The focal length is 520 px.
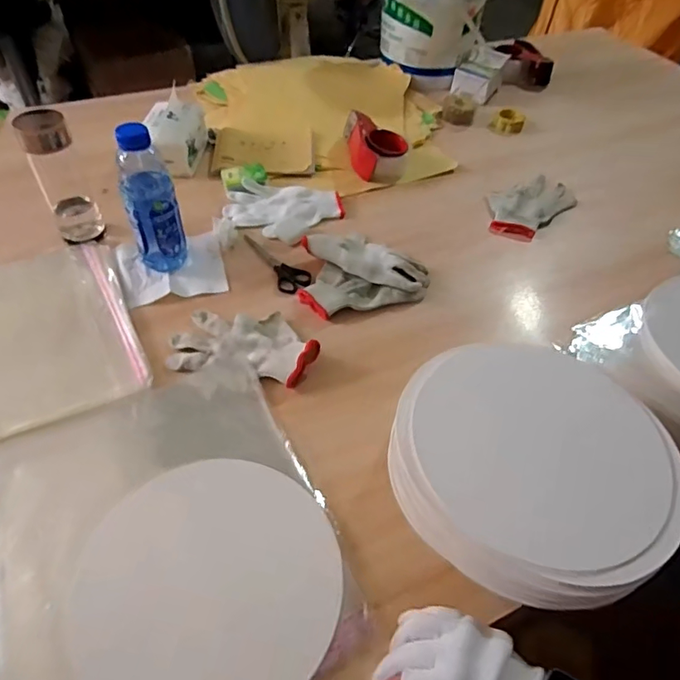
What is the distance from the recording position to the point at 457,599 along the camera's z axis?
47.9 centimetres

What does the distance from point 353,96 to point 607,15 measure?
4.998ft

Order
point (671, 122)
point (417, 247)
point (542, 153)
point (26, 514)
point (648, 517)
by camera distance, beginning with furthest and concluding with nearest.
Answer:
point (671, 122) > point (542, 153) > point (417, 247) > point (26, 514) > point (648, 517)

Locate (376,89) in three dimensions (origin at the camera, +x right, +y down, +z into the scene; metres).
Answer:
(0.081, -0.546, 1.130)

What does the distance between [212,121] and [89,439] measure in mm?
698

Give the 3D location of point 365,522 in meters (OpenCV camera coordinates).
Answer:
(0.026, 0.187, 0.527)

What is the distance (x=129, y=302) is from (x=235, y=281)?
0.486 feet

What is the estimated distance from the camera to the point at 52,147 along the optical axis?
2.254ft

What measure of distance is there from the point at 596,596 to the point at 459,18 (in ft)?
3.674

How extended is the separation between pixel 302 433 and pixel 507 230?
506mm

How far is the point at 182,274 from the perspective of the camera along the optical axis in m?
0.755

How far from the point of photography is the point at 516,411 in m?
0.538

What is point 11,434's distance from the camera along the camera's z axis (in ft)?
1.870

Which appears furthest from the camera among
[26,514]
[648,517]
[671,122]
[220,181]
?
[671,122]

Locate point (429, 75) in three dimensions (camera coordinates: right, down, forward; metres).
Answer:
(0.206, -0.611, 1.197)

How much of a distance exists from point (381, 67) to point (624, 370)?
928mm

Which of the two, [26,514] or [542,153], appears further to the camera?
[542,153]

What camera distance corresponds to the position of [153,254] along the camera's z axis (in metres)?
0.738

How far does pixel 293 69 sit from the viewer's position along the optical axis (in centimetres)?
116.0

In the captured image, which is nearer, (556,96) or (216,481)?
(216,481)

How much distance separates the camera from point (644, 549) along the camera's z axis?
1.464 ft

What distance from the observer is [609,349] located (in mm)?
619

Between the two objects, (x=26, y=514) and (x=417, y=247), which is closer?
(x=26, y=514)
